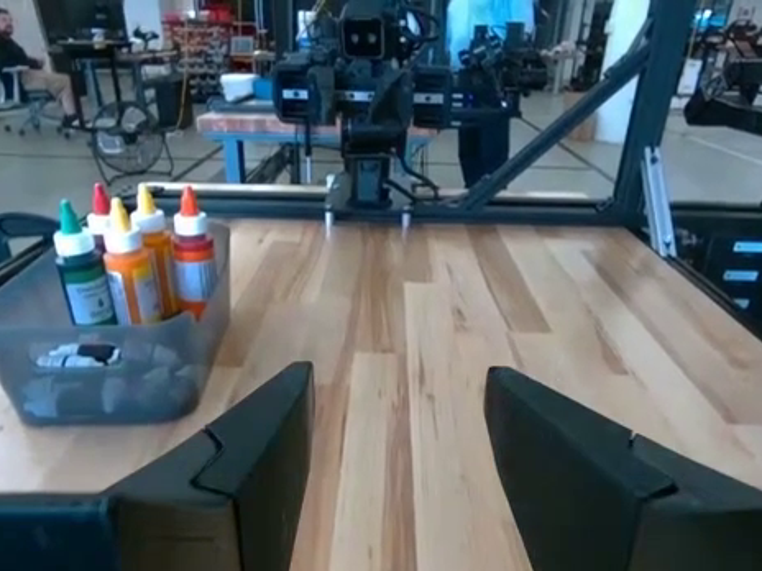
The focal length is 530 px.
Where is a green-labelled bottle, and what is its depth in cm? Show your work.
Position in the image: (79, 261)
Edges: (57, 271), (100, 259)
Apparent size = √((100 − 57)² + (271 − 259)²) = 45 px
True size ≈ 3.3 cm
Distance = focal length × true size ÷ apparent size = 530 × 3.3 ÷ 45 = 38.9 cm
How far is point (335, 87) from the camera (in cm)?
57.4
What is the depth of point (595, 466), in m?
0.066
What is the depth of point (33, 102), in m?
4.307
